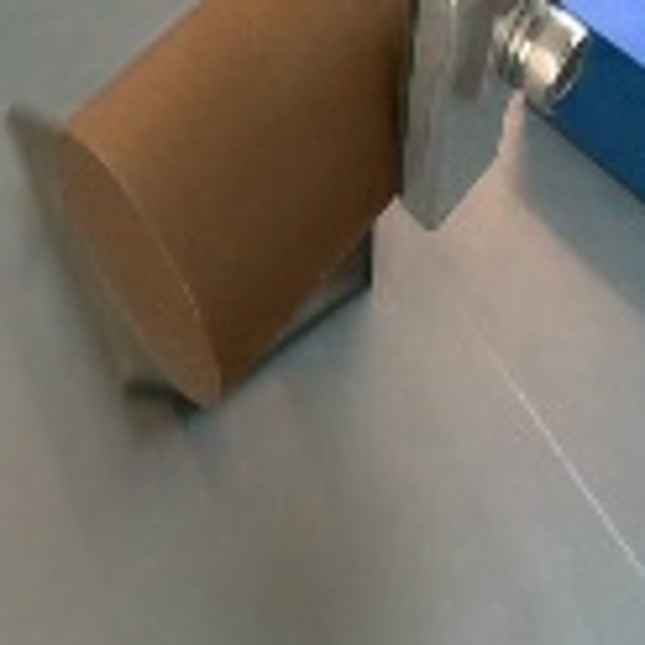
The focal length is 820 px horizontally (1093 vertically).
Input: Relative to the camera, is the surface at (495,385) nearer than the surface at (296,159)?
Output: no
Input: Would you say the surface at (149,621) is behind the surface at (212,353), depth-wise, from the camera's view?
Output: yes
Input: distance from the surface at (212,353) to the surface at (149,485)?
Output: around 197 mm
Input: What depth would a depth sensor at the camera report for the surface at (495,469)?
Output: around 302 mm
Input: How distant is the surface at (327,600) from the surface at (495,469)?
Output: around 71 mm
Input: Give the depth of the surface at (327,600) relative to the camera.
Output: around 284 mm
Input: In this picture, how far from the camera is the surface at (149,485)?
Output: around 304 mm
